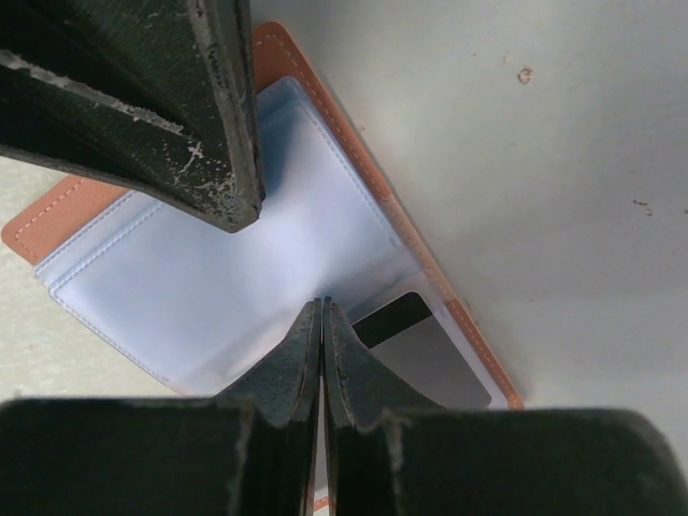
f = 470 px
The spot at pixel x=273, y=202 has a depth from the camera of 13.6 centimeters.
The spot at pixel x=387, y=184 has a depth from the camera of 14.1 centimeters.
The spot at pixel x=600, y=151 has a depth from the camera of 13.9 centimeters.
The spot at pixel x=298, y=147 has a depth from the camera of 13.0 centimeters.
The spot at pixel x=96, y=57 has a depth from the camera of 8.1 centimeters.
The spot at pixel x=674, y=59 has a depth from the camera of 12.9 centimeters.
